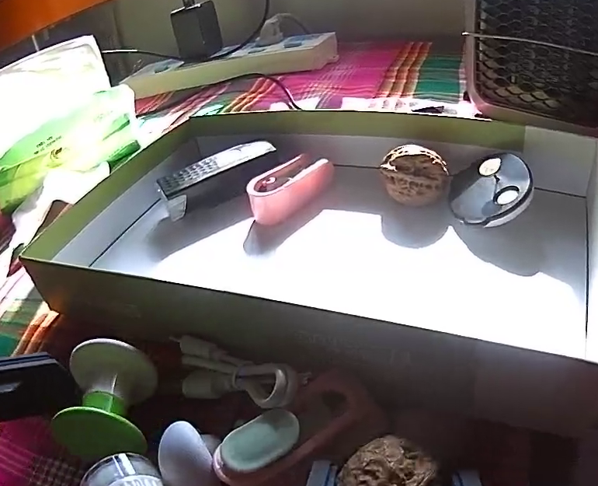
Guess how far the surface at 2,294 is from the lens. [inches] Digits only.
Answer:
10.2
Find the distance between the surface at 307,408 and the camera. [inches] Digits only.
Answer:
4.8
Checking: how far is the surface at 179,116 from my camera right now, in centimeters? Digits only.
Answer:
42.9
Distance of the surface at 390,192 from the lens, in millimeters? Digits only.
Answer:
223
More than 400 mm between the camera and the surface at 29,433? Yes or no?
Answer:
no
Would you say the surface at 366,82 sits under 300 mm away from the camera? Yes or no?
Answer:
no
